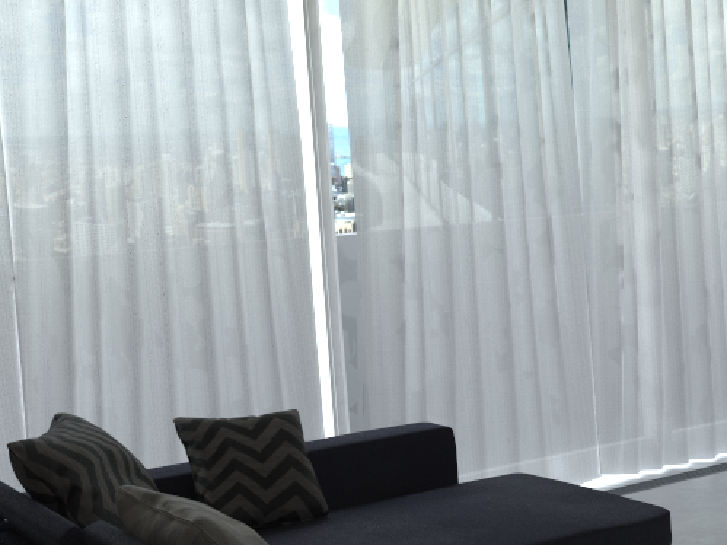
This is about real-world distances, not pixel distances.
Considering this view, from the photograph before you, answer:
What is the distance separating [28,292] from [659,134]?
2.88 metres

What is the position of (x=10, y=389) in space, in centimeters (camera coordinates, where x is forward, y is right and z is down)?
(440, -117, 39)

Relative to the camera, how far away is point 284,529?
12.9ft

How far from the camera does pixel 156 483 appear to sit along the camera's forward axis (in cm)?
397

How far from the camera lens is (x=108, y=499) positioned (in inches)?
136

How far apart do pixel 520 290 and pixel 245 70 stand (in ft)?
4.92

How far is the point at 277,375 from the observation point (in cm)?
483

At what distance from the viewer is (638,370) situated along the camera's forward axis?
5662 mm

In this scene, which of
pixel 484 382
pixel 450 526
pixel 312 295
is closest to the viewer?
pixel 450 526

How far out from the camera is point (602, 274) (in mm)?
5601

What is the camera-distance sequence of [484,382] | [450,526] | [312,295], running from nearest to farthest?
[450,526] < [312,295] < [484,382]

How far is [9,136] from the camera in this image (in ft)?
14.4

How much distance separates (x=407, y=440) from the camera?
440 centimetres

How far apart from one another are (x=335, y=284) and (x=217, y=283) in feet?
1.68

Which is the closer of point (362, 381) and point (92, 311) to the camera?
point (92, 311)

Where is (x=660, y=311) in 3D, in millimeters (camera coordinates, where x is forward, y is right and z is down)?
(5696, 1332, 173)

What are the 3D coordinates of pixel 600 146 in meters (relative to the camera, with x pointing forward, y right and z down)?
(5.58, 1.04, -0.55)

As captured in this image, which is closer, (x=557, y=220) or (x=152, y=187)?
(x=152, y=187)

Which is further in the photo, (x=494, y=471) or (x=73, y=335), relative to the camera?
(x=494, y=471)

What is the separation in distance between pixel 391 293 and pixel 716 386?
1839mm

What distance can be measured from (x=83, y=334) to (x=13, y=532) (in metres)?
1.00

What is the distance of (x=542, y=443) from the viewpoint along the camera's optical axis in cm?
540

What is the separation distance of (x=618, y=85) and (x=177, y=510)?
11.4ft
